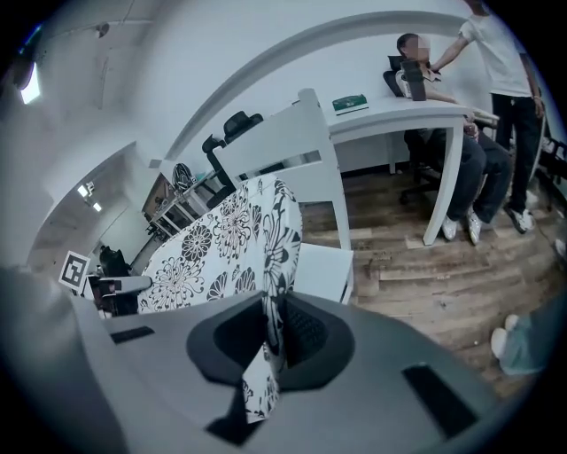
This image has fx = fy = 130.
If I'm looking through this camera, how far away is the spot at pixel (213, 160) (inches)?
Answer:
~66 in.
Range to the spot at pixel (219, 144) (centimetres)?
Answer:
~154 cm.
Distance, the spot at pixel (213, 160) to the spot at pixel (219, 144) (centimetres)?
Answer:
~25 cm.
